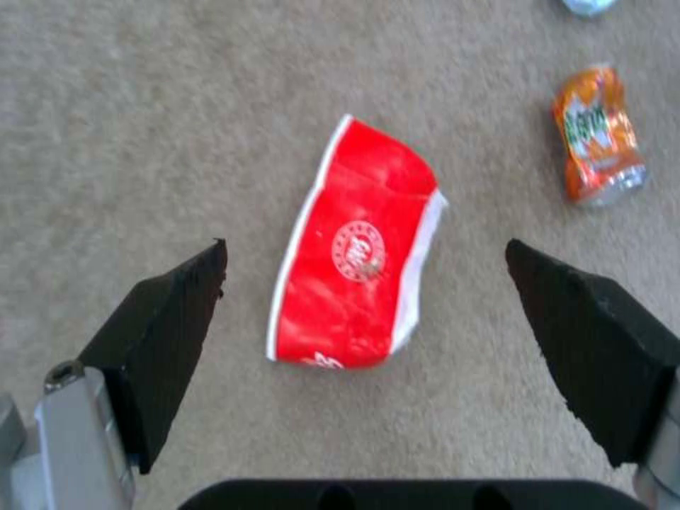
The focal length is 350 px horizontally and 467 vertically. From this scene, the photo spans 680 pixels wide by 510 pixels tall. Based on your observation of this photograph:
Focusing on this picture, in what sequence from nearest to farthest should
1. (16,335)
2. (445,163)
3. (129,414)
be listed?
1. (129,414)
2. (16,335)
3. (445,163)

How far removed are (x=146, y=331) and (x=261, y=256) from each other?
19.8cm

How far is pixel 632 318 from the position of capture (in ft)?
0.27

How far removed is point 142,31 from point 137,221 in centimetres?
13.0

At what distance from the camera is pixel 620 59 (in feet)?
1.34

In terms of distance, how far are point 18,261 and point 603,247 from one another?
519mm

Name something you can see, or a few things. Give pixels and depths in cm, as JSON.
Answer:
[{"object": "red-white packet", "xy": [354, 248], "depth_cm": 26.2}]

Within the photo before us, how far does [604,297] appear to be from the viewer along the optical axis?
87mm

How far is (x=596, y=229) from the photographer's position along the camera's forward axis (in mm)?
359

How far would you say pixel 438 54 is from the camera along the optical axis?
14.17 inches

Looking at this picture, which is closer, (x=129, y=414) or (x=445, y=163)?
(x=129, y=414)

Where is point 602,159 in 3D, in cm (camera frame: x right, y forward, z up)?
(25.7, 33.9, 7.0)

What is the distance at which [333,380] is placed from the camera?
0.907ft

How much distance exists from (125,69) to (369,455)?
30.9 centimetres

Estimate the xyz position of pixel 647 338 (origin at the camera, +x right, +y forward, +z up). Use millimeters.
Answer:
(68, 77, -14)

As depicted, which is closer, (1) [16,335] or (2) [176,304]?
(2) [176,304]

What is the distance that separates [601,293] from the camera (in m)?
0.09

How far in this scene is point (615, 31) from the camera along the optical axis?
16.36 inches
